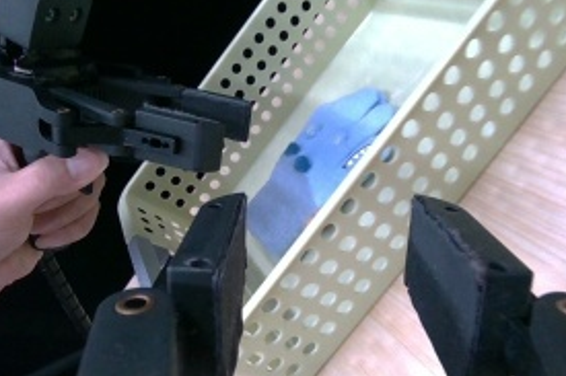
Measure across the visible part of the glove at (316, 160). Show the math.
Real size ~ 13.4 cm
Endpoints: (257, 237), (374, 88)
Apparent size = sqrt((374 - 257)**2 + (237 - 88)**2) = 189 px
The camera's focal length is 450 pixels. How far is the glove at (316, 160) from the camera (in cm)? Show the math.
Depth = focal length * real size / apparent size = 450 * 13.4 / 189 = 31.9 cm
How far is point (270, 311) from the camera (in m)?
0.213
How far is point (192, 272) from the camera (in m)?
0.071
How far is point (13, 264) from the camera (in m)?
0.280
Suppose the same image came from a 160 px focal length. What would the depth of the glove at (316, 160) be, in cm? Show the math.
Depth = focal length * real size / apparent size = 160 * 13.4 / 189 = 11.3 cm
